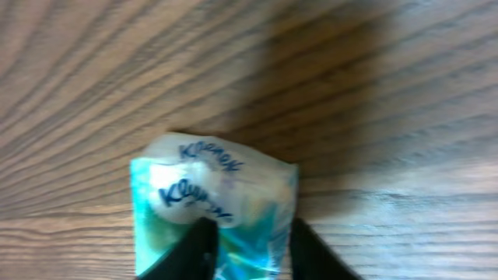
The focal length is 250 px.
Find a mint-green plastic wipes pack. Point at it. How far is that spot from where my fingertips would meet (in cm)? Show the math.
Where the fingertips would meet: at (247, 230), depth ~ 9.5 cm
Mint-green plastic wipes pack: at (203, 176), depth ~ 8.3 cm
Forward = object depth - fingertip depth = 8.3 - 9.5 = -1.2 cm
Right of the fingertips ~ -1.4 cm
Down from the fingertips ~ -2.2 cm
Total distance = sqrt(forward**2 + right**2 + down**2) = sqrt((-1.2)**2 + (-1.4)**2 + (-2.2)**2) = 2.9 cm
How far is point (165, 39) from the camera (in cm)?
8.5
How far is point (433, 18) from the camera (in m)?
0.06
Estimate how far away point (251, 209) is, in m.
0.08
